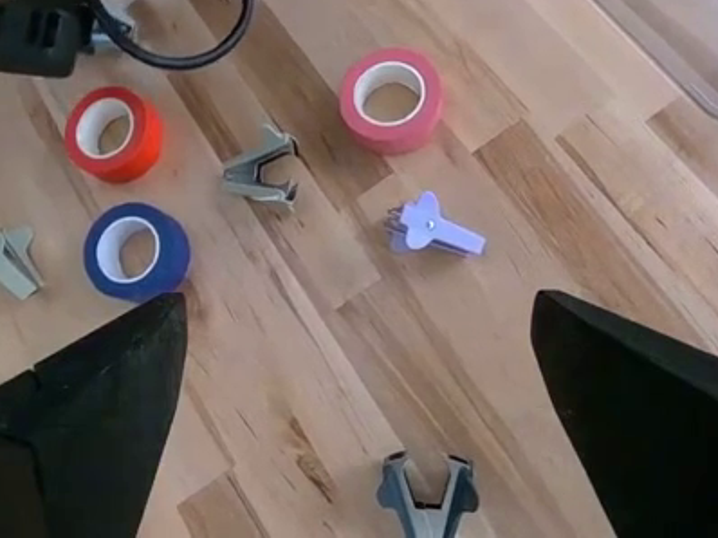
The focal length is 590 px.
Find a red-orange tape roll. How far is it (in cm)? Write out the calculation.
Position in the image: (112, 103)
Endpoints: (65, 134), (161, 134)
Size in pixels = 161 - 65 = 96 px
Actual size: about 6.6 cm
Distance from the camera = focal length * actual size / size in pixels = 590 * 6.6 / 96 = 40.6 cm
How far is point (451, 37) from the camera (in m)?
0.385
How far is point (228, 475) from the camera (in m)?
0.342
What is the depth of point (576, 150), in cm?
34.9
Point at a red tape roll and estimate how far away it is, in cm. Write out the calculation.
Position in the image: (394, 65)
Endpoints: (391, 49), (391, 152)
Size in pixels = 152 - 49 = 103 px
Actual size: about 6.5 cm
Distance from the camera = focal length * actual size / size in pixels = 590 * 6.5 / 103 = 37.2 cm
